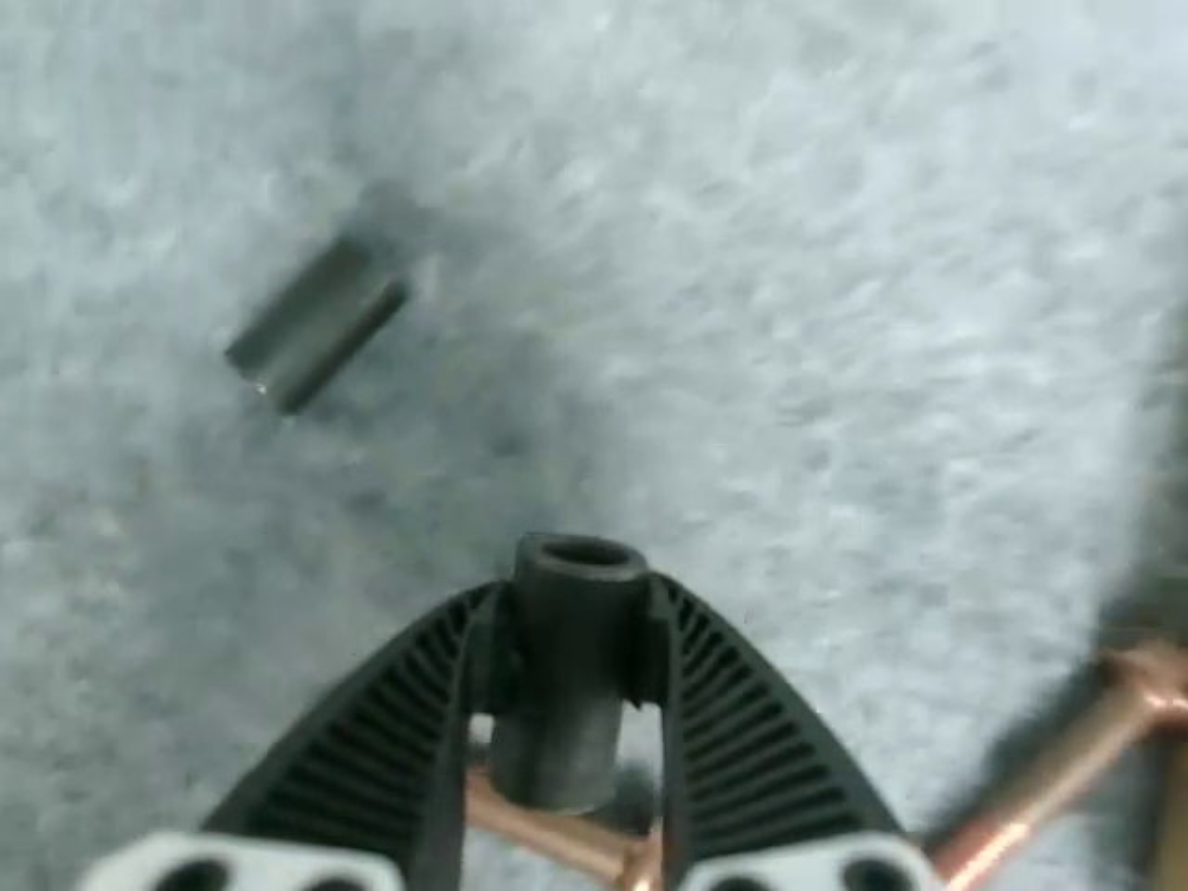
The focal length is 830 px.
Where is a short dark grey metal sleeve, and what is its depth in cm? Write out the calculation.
Location: (348, 292)
Edges: (254, 386), (382, 257)
Apparent size = √((382 − 254)² + (386 − 257)²) = 182 px
Physical size ≈ 3.5 cm
Depth = focal length × physical size ÷ apparent size = 830 × 3.5 ÷ 182 = 16.0 cm
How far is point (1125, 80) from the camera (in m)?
0.197
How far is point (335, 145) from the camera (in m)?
0.180
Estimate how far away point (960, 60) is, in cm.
19.5
